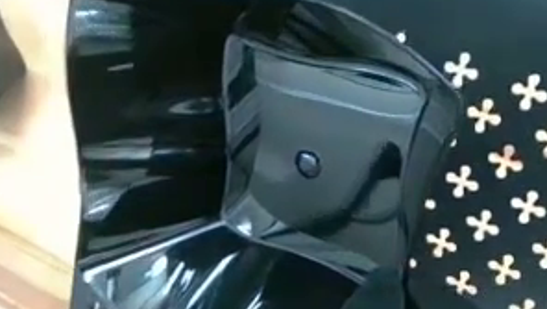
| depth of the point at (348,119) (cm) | 13 |
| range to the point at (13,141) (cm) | 45 |
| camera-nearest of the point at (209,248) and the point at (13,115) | point at (209,248) |
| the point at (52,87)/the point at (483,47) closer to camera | point at (483,47) |
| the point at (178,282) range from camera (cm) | 15 |
